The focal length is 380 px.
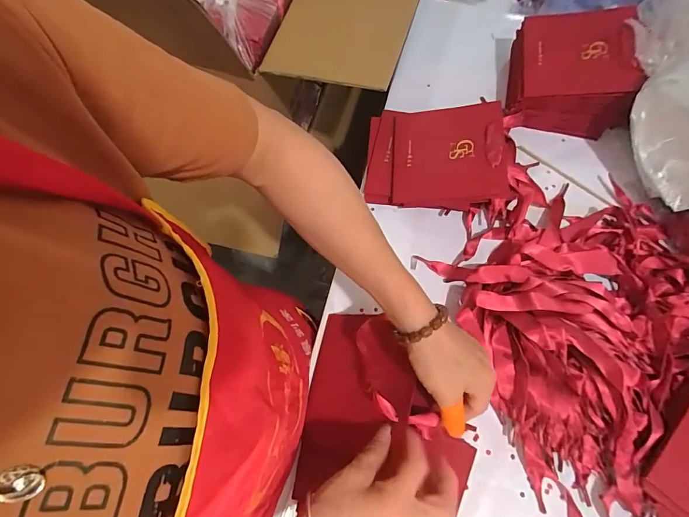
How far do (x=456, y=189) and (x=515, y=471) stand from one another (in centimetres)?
32.3

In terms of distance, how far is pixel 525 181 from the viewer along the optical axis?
0.473m

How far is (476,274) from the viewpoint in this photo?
0.450 meters

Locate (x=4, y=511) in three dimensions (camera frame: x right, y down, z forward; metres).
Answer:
(-0.108, 0.080, 0.121)

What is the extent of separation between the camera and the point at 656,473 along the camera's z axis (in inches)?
14.47

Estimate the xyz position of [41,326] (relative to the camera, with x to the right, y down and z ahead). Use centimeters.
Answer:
(-10.5, 2.3, 13.2)

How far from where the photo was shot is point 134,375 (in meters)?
0.151

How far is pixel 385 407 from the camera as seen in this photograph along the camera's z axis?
33.7 cm

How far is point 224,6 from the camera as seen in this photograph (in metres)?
0.528

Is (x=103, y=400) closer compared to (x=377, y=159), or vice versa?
(x=103, y=400)

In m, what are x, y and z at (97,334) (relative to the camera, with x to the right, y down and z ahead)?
(-0.093, 0.028, 0.143)

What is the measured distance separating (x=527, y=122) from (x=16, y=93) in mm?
586

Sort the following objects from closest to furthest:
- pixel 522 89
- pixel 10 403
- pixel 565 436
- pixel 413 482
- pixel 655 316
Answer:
pixel 10 403 → pixel 413 482 → pixel 565 436 → pixel 655 316 → pixel 522 89

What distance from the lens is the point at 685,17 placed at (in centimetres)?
45.5

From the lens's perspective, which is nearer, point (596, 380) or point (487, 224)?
point (596, 380)

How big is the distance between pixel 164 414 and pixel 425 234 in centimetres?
43.7

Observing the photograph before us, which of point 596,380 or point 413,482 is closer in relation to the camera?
point 413,482

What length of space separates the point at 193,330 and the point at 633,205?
1.902ft

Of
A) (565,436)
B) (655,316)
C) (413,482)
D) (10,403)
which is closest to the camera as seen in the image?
(10,403)

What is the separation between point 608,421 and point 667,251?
233mm

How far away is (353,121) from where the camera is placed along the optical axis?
796 mm

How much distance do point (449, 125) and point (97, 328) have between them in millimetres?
479

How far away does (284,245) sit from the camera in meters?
1.417
